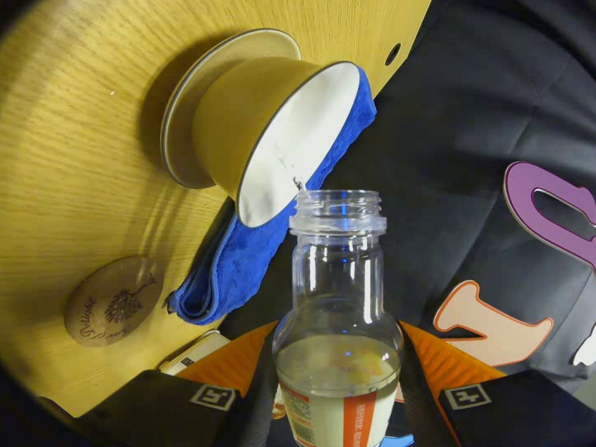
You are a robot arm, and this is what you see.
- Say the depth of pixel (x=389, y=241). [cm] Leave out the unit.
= 43.5
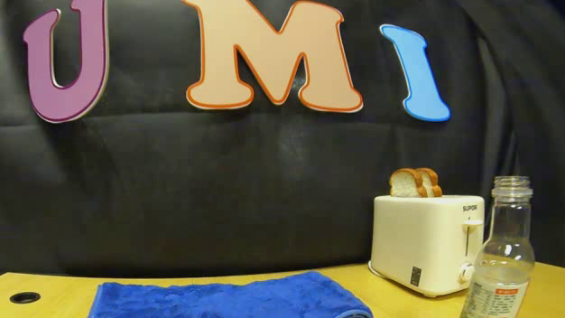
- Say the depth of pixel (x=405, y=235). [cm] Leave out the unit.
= 41.9
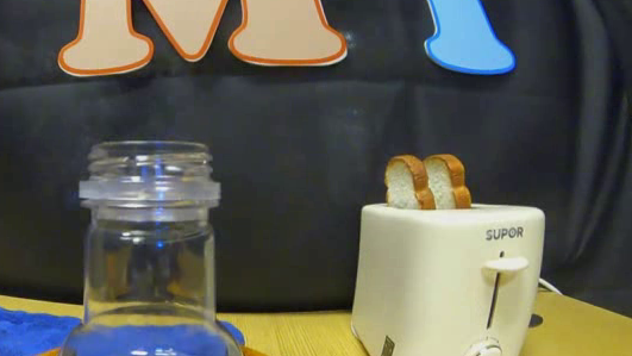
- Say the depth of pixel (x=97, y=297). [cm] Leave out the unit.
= 8.2
